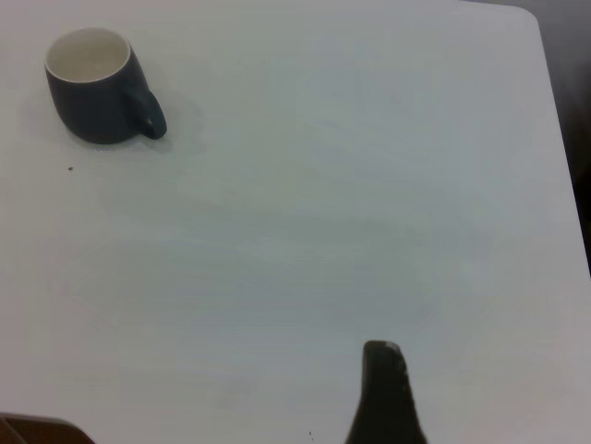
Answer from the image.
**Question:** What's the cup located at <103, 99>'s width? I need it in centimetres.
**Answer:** 9.3 centimetres

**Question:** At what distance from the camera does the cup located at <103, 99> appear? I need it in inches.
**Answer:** Close to 21.1 inches.

